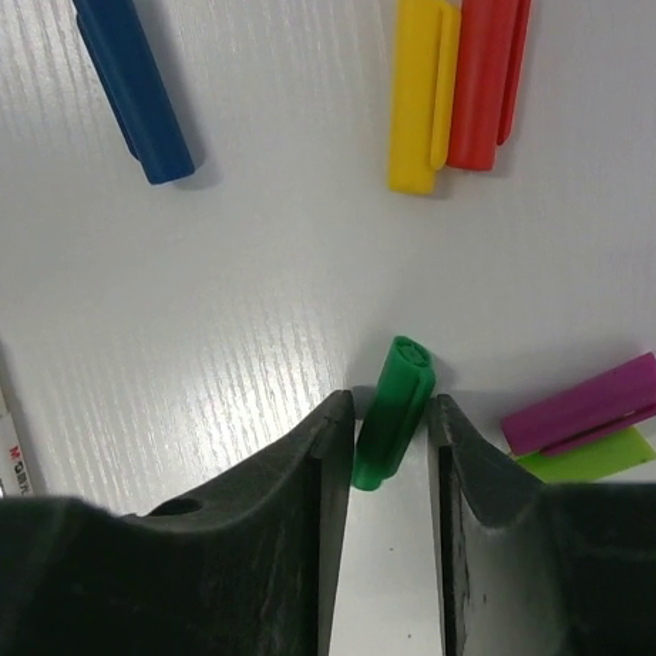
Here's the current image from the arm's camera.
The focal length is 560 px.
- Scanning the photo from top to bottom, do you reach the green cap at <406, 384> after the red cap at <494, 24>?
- yes
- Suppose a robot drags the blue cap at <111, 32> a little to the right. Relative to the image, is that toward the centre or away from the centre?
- toward the centre
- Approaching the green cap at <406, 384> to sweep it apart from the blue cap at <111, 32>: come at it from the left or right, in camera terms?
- left
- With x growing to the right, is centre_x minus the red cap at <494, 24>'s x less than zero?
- yes
